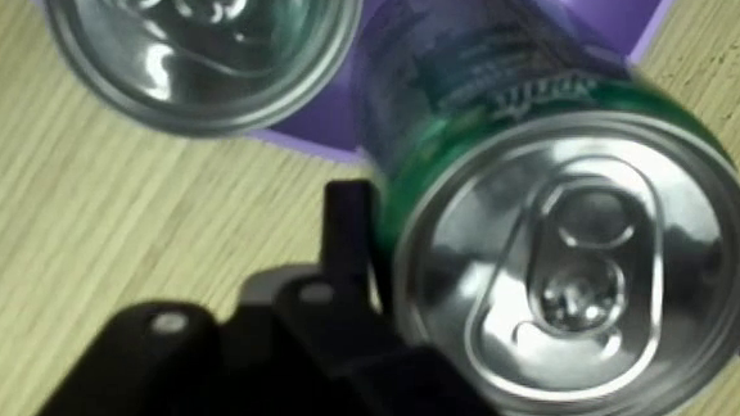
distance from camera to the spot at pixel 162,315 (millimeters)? 118
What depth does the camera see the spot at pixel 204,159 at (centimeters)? 28.4
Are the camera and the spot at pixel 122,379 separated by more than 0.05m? Yes
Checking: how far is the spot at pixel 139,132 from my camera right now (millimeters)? 276
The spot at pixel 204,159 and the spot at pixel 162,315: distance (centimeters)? 17.0
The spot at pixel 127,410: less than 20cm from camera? Yes
